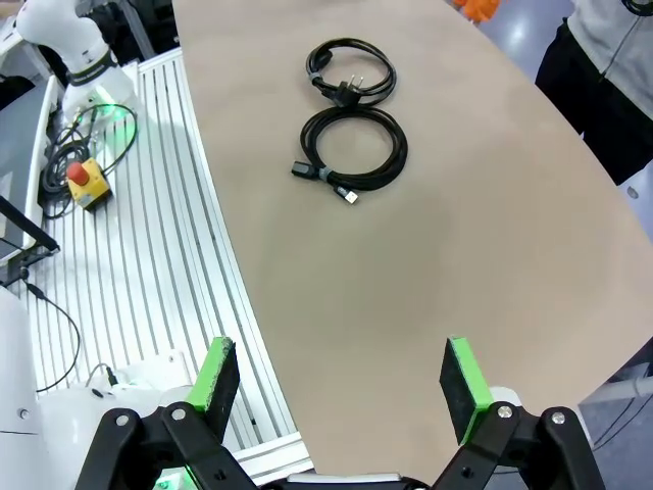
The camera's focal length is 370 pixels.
Can you tell how far point column 113, row 152 is from the camera?
1: 56.0 inches
2: 28.7 inches

2

Please tell me the depth of point column 489, row 26 as seen from the camera.
1: 207.1 inches
2: 115.4 inches
3: 64.3 inches

3

Would point column 203, row 320 be more than 55 inches from the camera in this shot?
1: Yes
2: No

2

How far off is point column 46, row 88 from whoever took this picture?
1: 130.7 inches
2: 14.6 inches
3: 30.4 inches
4: 63.0 inches

3

Tell me the distance between point column 489, row 26 and point column 555, row 292.
1: 139.0 inches
2: 75.4 inches

2

Guess how far point column 555, row 292 is from the lens.
1: 16.3 inches
2: 5.2 inches
3: 28.9 inches
4: 9.2 inches

1

